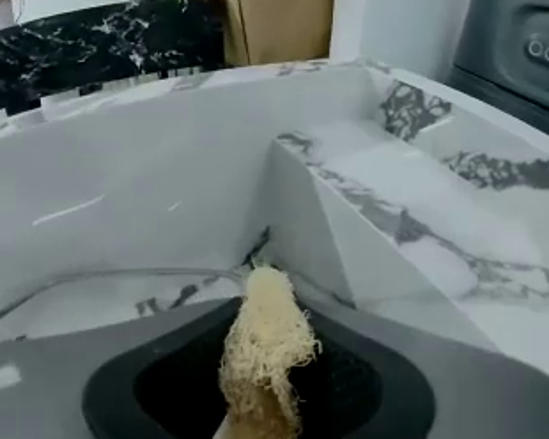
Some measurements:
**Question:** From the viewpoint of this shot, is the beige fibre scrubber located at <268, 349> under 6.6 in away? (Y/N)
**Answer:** Y

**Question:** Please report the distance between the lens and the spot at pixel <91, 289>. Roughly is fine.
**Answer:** 18 cm

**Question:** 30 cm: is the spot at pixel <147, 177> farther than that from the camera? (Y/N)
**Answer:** N

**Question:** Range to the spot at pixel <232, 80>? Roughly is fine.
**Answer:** 13 cm

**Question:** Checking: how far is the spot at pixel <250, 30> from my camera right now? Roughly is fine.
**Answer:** 45 cm

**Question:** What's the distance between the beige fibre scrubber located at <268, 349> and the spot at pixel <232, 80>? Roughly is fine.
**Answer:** 13 cm

